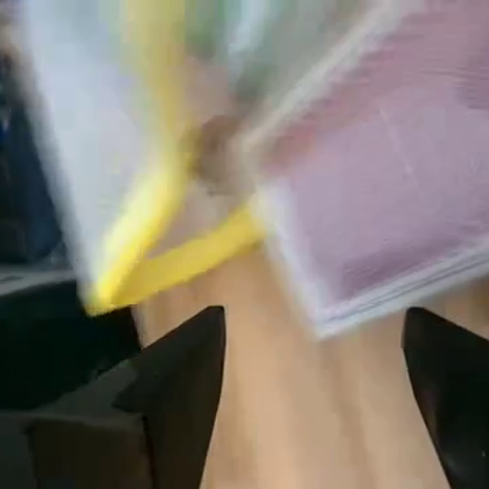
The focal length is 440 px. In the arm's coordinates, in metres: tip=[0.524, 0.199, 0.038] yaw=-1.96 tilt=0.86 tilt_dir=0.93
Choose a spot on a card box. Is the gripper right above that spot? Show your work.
Card box: pixel (463, 162)
Spot straight below the gripper: (382, 299)
Offset right in the image ≈ 0.021 m
Offset up in the image ≈ 0.039 m
Image right, in the arm's axes = (cos(yaw), sin(yaw)) = (cos(-1.96), sin(-1.96)) = (-0.379, -0.925)
Image up, in the arm's axes = (-sin(yaw), cos(yaw)) = (0.925, -0.379)
Move = offset right · image right + offset up · image up = 0.021 · (-0.379, -0.925) + 0.039 · (0.925, -0.379) = (0.028, -0.034) m
Goal = tip + move = (0.524, 0.199) + (0.028, -0.034) = (0.552, 0.165) m
Length of the move = √(0.028² + (-0.034)²) = 0.044 m
Lined up (within 0.02 m)? 0.044 ≥ 0.02, so no
